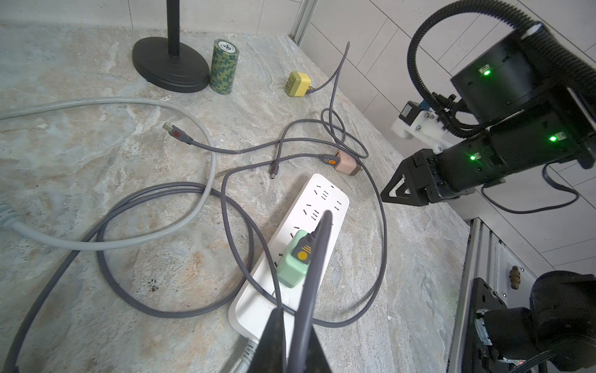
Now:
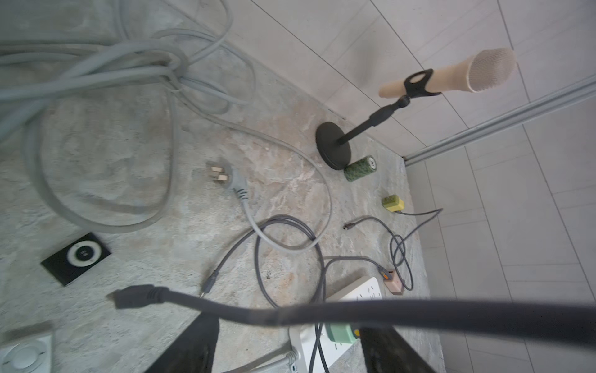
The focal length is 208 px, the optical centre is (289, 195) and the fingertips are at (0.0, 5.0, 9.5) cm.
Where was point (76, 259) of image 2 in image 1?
out of view
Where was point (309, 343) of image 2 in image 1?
[259, 316]
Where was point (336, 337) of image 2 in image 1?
[290, 281]
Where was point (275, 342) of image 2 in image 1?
[219, 354]
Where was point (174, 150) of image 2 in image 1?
out of view
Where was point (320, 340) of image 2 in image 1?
[281, 298]
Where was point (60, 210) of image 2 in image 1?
out of view
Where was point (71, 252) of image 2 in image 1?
out of view
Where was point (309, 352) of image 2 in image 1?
[264, 322]
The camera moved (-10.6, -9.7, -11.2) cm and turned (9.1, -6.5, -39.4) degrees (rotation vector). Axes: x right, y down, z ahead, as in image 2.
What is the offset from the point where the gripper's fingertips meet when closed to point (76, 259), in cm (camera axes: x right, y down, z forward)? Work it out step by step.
In image 1: out of view, so can't triangulate
Depth ≈ 19.3 cm
Right of the camera ≈ -19.8 cm
Down from the camera ≈ 5.5 cm
Offset = (right, down, depth) - fingertips = (-19.8, 5.5, 19.3) - (0.0, 5.0, 9.5) = (-19.8, 0.5, 9.8) cm
Would closing now pinch that exact spot? no
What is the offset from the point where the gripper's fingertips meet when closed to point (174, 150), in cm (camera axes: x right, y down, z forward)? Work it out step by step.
In image 1: out of view, so can't triangulate
Depth ≈ 27.5 cm
Right of the camera ≈ -15.1 cm
Down from the camera ≈ -5.6 cm
Offset = (right, down, depth) - fingertips = (-15.1, -5.6, 27.5) - (0.0, 5.0, 9.5) = (-15.1, -10.6, 18.0) cm
Would closing now pinch that exact spot? no
